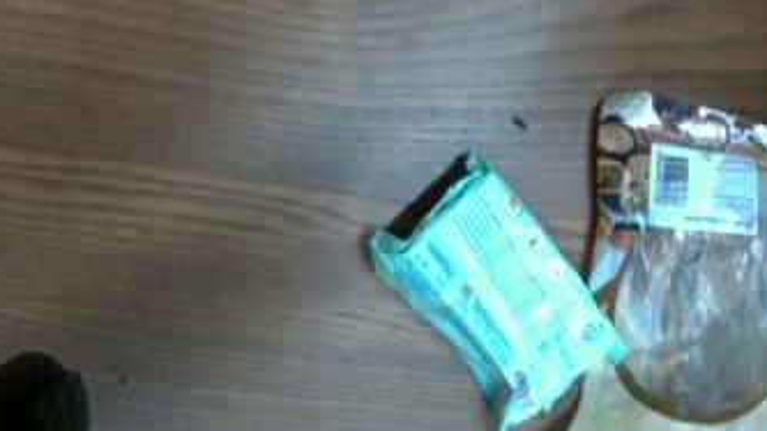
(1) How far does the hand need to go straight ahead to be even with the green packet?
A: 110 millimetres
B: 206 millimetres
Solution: B
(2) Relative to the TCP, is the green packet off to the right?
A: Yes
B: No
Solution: A
